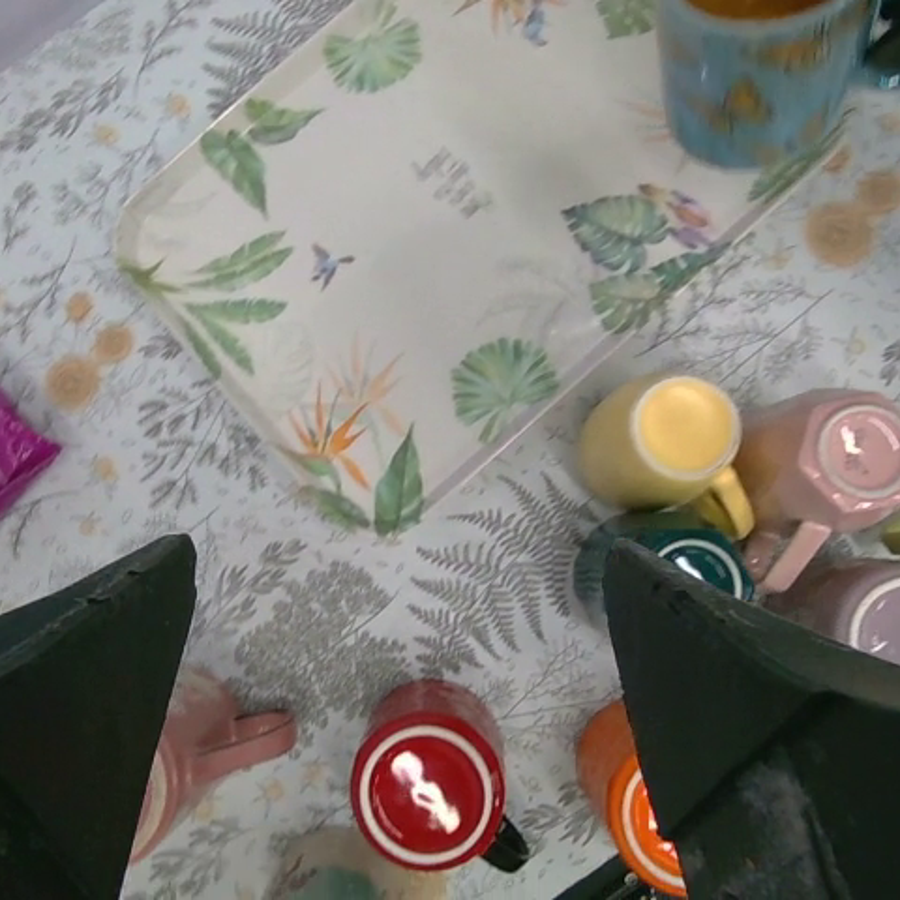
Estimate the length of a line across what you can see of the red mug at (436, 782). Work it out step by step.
True span ~ 8.0 cm
Opposite edges: (353, 803), (501, 767)
Span in pixels = sqrt((501 - 353)**2 + (803 - 767)**2) = 152 px
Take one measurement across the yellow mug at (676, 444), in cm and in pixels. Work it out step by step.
True span ~ 7.5 cm
Opposite edges: (659, 508), (694, 378)
Span in pixels = sqrt((694 - 659)**2 + (508 - 378)**2) = 135 px
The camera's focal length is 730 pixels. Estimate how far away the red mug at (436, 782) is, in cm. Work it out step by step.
Depth = focal length * true span / span in pixels = 730 * 8.0 / 152 = 38.4 cm
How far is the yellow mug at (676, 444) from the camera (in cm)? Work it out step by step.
Depth = focal length * true span / span in pixels = 730 * 7.5 / 135 = 40.6 cm
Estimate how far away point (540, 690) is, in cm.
46.4
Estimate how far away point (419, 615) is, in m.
0.476
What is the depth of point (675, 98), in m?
0.329
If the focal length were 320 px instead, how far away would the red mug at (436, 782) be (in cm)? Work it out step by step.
Depth = focal length * true span / span in pixels = 320 * 8.0 / 152 = 16.8 cm
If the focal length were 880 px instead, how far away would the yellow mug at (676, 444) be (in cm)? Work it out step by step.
Depth = focal length * true span / span in pixels = 880 * 7.5 / 135 = 48.9 cm
